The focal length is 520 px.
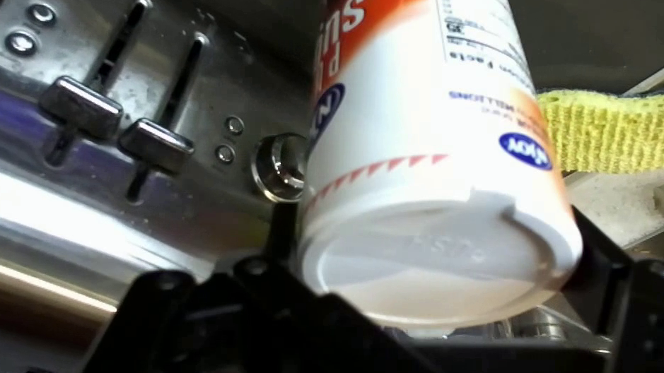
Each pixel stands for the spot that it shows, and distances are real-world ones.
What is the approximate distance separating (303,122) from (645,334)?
235 mm

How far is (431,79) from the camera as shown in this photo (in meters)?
0.14

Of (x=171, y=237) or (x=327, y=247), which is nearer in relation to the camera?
(x=327, y=247)

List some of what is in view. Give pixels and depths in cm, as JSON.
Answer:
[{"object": "canister", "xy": [421, 95], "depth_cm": 13.5}]

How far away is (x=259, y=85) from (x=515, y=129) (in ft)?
0.63

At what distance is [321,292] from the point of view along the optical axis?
145 millimetres

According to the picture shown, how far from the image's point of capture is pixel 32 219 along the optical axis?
0.662ft

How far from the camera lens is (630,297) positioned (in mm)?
107

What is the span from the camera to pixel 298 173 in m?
0.27

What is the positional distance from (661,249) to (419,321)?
68.0 cm

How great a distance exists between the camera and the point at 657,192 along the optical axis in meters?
0.56

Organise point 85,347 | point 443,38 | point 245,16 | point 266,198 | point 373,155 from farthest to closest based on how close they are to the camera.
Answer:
point 245,16
point 266,198
point 85,347
point 443,38
point 373,155

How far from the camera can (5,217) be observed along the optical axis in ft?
0.65

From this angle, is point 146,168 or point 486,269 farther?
point 146,168

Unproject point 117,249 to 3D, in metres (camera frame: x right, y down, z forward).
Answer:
(-0.090, 0.026, 0.217)

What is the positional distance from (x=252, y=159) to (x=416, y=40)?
138 mm

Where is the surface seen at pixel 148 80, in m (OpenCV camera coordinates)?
(-0.088, -0.051, 0.247)

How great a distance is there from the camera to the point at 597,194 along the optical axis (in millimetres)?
558
